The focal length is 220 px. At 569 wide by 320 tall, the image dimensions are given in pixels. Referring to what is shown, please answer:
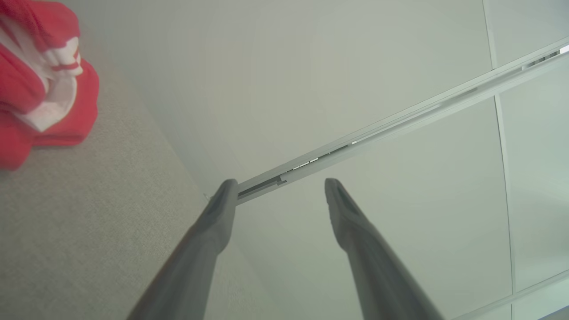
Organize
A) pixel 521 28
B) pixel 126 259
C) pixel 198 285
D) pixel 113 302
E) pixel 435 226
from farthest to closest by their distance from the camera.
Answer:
pixel 435 226
pixel 521 28
pixel 126 259
pixel 113 302
pixel 198 285

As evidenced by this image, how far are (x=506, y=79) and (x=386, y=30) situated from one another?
397mm

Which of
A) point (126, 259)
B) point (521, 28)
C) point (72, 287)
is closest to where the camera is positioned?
point (72, 287)

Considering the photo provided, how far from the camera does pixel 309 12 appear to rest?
1.871 feet

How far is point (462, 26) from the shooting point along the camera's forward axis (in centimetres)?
59.0

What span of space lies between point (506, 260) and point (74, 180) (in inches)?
53.08

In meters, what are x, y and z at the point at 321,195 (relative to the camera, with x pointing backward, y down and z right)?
(-0.753, 0.091, 0.127)

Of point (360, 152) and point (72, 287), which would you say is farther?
point (360, 152)

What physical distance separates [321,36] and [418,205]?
0.65 m

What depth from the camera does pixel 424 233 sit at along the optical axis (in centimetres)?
80.4

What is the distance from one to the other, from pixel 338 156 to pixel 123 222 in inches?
23.47

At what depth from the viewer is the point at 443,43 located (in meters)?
0.60

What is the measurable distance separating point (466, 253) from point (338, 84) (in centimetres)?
83.4

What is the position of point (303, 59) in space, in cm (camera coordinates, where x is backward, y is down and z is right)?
(-60.8, -30.7, 5.4)

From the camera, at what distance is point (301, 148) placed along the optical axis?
0.69 meters

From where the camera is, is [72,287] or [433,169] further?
[433,169]

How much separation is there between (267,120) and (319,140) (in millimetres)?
172

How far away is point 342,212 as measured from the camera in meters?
0.08

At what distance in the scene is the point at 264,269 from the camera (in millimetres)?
831

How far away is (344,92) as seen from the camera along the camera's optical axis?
0.64m

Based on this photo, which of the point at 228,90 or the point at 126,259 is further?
the point at 228,90

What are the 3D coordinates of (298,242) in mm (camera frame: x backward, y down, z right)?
(-804, 268, 54)

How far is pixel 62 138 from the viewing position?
7.06 inches
